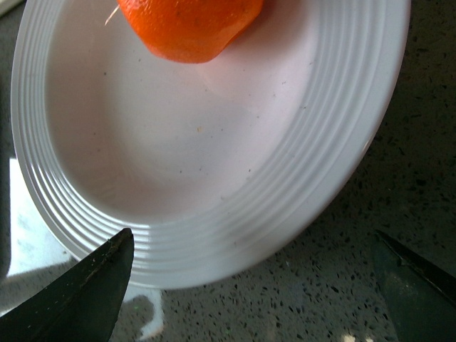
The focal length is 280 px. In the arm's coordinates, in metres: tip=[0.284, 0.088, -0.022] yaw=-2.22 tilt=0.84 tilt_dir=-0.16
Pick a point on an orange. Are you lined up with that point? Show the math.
Orange: at (187, 31)
Spot straight below the gripper: (253, 237)
Error right in the image ≈ -0.018 m
Error up in the image ≈ 0.075 m
Image right, in the arm's axes = (cos(yaw), sin(yaw)) = (cos(-2.22), sin(-2.22)) = (-0.605, -0.797)
Image up, in the arm's axes = (-sin(yaw), cos(yaw)) = (0.797, -0.605)
Move = error right · image right + error up · image up = -0.018 · (-0.605, -0.797) + 0.075 · (0.797, -0.605) = (0.071, -0.031) m
Target = tip + move = (0.284, 0.088) + (0.071, -0.031) = (0.355, 0.057) m
Distance to move = √(0.071² + (-0.031)²) = 0.077 m
Lined up (within 0.02 m)? 0.077 ≥ 0.02, so no
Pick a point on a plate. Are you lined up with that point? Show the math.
Plate: at (217, 157)
Spot straight below the gripper: (253, 237)
Error right in the image ≈ -0.031 m
Error up in the image ≈ 0.039 m
Image right, in the arm's axes = (cos(yaw), sin(yaw)) = (cos(-2.22), sin(-2.22)) = (-0.605, -0.797)
Image up, in the arm's axes = (-sin(yaw), cos(yaw)) = (0.797, -0.605)
Move = error right · image right + error up · image up = -0.031 · (-0.605, -0.797) + 0.039 · (0.797, -0.605) = (0.050, 0.001) m
Target = tip + move = (0.284, 0.088) + (0.050, 0.001) = (0.334, 0.089) m
Distance to move = √(0.050² + 0.001²) = 0.050 m
Lined up (within 0.02 m)? 0.050 ≥ 0.02, so no
